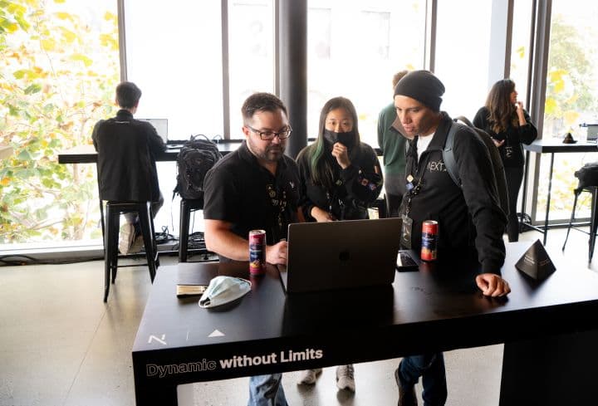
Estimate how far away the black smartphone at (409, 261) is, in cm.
189.6
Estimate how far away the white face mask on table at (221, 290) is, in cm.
158.5
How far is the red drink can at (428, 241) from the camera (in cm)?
188.8
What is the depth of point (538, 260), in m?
1.82
